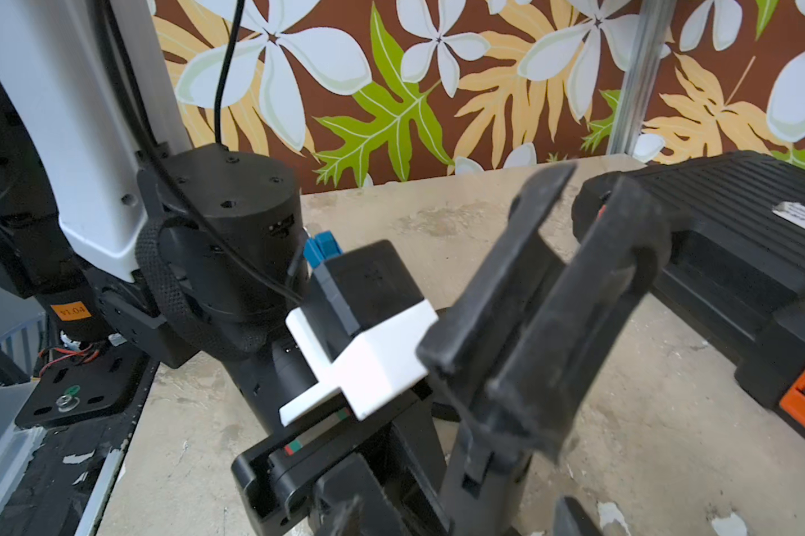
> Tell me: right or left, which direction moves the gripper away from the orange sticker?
right
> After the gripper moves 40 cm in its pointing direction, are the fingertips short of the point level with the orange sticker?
No.
